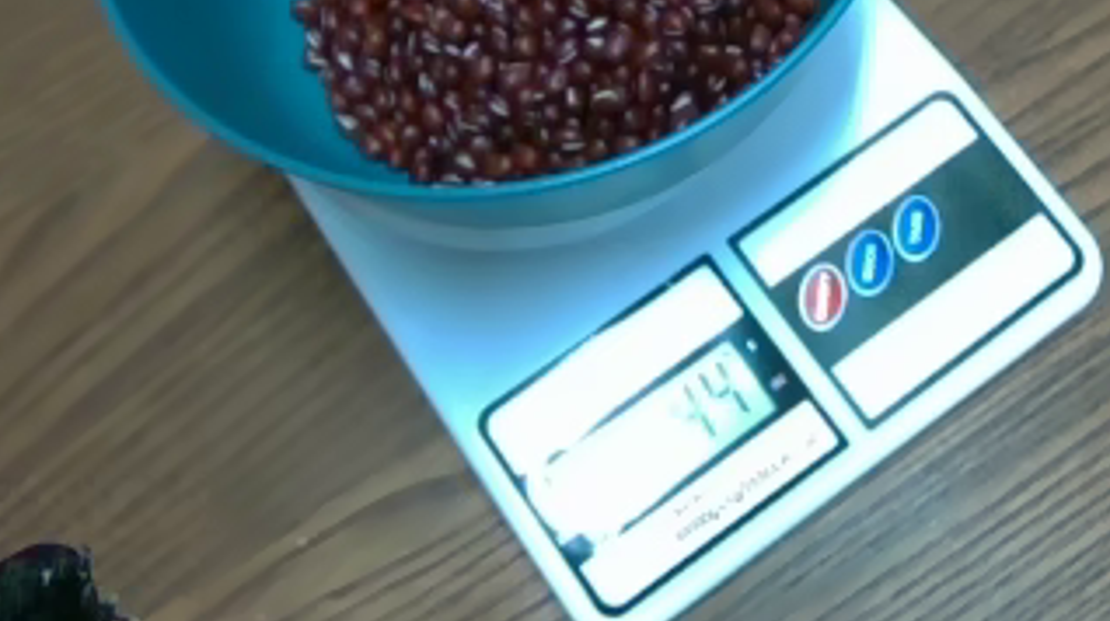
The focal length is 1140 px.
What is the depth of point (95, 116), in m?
0.325
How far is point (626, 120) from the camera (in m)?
0.251
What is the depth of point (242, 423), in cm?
29.0
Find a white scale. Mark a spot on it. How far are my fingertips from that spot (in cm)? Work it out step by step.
Where the fingertips would meet: pixel (644, 613), depth ≈ 9.5 cm
White scale: pixel (689, 354), depth ≈ 26.7 cm
Forward = object depth − fingertip depth = 26.7 − 9.5 = 17.2 cm
Right of the fingertips ≈ 0.9 cm
Down from the fingertips ≈ 0.0 cm
Distance = √(forward² + right² + down²) = √(17.2² + 0.9² + 0.0²) = 17.2 cm
